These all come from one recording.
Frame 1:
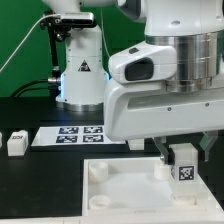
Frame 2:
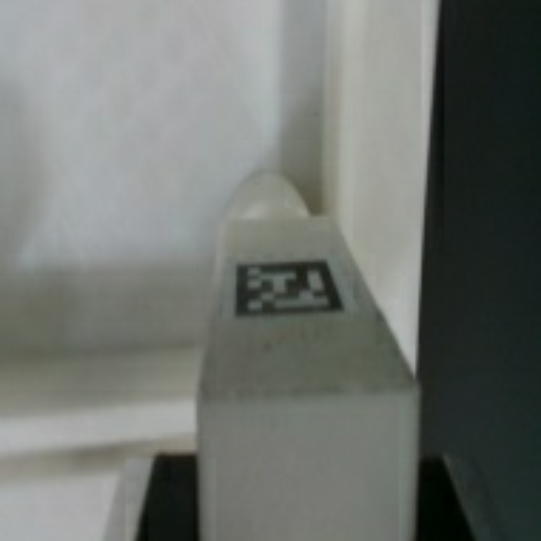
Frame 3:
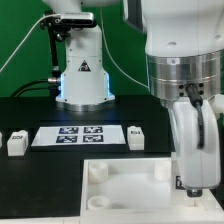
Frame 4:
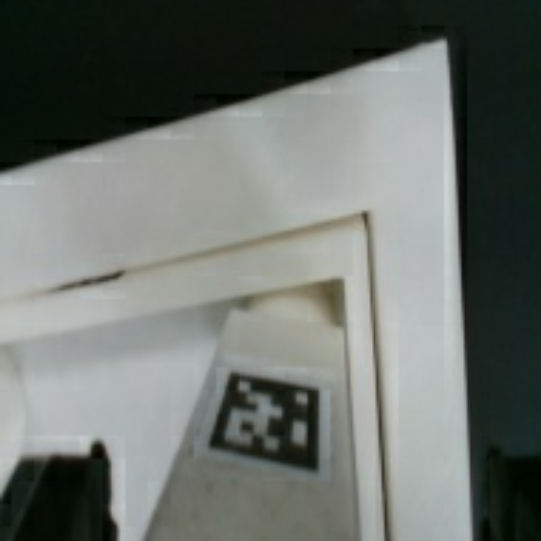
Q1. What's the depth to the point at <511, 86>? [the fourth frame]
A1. 0.134 m.

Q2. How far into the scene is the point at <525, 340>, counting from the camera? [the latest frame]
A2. 0.143 m.

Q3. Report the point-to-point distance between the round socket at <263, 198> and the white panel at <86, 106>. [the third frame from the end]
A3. 0.062 m.

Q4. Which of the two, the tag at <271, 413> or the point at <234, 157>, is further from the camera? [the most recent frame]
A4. The point at <234, 157>.

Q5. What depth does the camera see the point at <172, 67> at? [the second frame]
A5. 0.151 m.

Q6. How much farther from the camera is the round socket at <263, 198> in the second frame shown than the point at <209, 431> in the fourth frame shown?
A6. 0.059 m.

